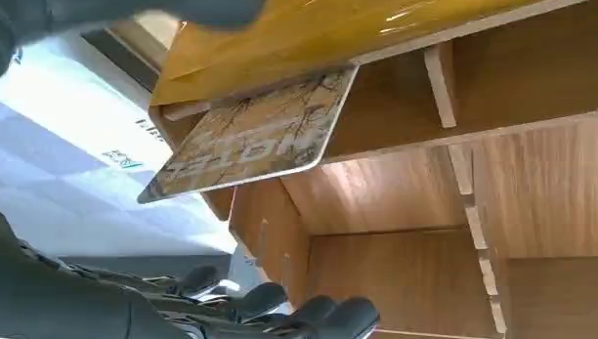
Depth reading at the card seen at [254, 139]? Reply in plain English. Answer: The z-distance from the camera to the card seen at [254, 139] is 11.0 centimeters.
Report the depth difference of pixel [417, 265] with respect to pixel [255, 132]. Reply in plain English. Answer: The depth of pixel [417, 265] exceeds that of pixel [255, 132] by 9.5 centimeters.
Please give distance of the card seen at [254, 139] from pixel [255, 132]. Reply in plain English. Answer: distance from the card seen at [254, 139] to pixel [255, 132] is roughly 0.5 centimeters
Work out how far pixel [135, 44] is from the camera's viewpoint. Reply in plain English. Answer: The distance from the camera to pixel [135, 44] is 22.2 centimeters.
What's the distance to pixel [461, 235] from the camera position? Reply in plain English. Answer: Looking through the camera, pixel [461, 235] is about 20.7 centimeters away.
